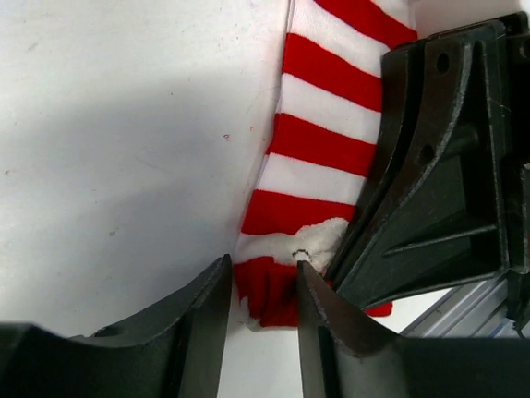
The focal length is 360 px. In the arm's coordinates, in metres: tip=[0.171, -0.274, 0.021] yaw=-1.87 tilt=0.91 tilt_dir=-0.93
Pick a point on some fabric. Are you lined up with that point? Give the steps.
Fabric: at (320, 151)
Going straight down, the gripper lands at: (259, 265)
Gap right in the picture ≈ 0.036 m
Gap up in the picture ≈ 0.048 m
Picture right, in the arm's axes = (cos(yaw), sin(yaw)) = (cos(-1.87), sin(-1.87)) = (-0.295, -0.956)
Picture up, in the arm's axes = (-sin(yaw), cos(yaw)) = (0.956, -0.295)
Move = gap right × picture right + gap up × picture up = 0.036 × (-0.295, -0.956) + 0.048 × (0.956, -0.295) = (0.035, -0.049) m
New position = tip + move = (0.171, -0.274) + (0.035, -0.049) = (0.206, -0.323) m
Distance to move = √(0.035² + (-0.049)²) = 0.060 m
Lined up (within 0.02 m)? 0.060 ≥ 0.02, so no
